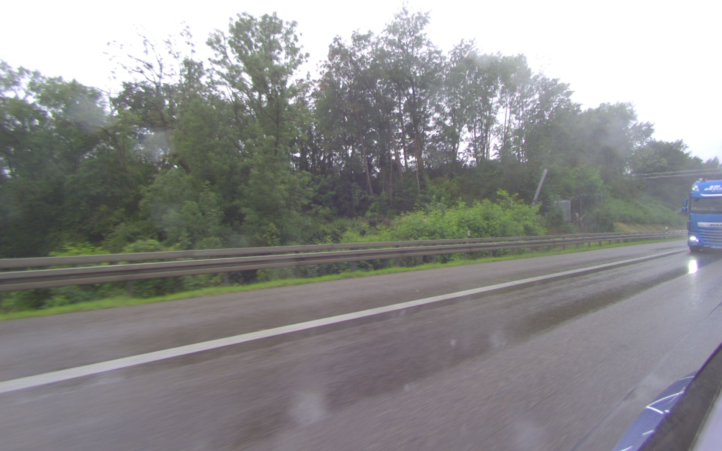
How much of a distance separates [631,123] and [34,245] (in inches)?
3171

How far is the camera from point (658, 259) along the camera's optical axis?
16163mm

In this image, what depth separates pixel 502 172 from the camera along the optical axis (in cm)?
4808

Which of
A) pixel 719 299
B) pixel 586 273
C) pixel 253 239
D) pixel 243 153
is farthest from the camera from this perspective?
pixel 243 153

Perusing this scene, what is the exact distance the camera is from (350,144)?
187 ft

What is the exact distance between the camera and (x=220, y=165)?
77.2 ft

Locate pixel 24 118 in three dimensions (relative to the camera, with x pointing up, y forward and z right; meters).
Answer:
(12.06, 43.47, -39.29)

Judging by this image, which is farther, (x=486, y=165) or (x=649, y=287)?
(x=486, y=165)

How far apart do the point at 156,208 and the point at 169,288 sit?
13868 millimetres

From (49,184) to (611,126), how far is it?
242 feet

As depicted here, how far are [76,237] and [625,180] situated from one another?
230 ft

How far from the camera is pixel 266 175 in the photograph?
21.2 m

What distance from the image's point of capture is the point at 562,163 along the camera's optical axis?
138 ft

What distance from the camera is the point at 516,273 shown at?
11.5m

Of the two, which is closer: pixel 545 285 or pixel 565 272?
pixel 545 285

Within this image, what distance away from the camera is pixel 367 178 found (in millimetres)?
50379

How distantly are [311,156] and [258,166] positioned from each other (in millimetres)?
35666

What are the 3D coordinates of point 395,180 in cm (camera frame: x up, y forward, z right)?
(557, 4906, 439)

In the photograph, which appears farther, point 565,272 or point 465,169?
point 465,169

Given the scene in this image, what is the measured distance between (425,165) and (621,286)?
38.5m

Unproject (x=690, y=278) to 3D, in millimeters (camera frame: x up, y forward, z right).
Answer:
(-1380, 10520, 8932)

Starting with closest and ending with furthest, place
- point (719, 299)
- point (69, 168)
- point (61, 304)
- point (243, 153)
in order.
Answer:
point (719, 299)
point (61, 304)
point (243, 153)
point (69, 168)

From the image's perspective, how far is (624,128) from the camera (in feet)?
202
